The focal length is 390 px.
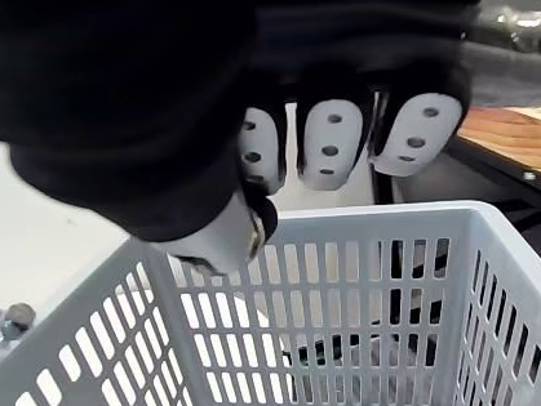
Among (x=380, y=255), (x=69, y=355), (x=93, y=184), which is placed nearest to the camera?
(x=93, y=184)

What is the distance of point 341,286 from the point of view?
0.298 metres

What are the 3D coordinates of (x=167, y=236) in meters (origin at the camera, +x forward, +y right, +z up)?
(0.083, -0.022, -0.007)

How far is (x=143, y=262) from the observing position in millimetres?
295

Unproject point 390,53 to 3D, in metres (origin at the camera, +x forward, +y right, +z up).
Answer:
(0.077, 0.024, 0.029)

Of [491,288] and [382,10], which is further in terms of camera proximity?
[491,288]

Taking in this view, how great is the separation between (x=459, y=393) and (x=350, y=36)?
312mm

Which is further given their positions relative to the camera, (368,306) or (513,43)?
(368,306)

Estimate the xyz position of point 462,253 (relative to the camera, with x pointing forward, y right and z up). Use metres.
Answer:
(0.272, 0.132, -0.035)

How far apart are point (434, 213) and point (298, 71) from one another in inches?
8.52

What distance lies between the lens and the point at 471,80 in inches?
3.13

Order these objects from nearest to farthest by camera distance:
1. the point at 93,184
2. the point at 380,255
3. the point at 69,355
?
the point at 93,184
the point at 69,355
the point at 380,255

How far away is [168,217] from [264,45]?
0.038 metres

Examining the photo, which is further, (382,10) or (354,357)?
(354,357)

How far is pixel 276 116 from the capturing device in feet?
0.282

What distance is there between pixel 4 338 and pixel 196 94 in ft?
0.617

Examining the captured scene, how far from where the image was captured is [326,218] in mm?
281

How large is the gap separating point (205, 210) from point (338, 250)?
0.717 feet

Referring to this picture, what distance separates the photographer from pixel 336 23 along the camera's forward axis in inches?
2.79

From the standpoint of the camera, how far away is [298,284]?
31.0 cm

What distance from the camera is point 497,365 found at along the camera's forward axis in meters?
0.222

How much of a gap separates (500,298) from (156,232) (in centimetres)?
20.9

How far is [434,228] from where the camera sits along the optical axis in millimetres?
270
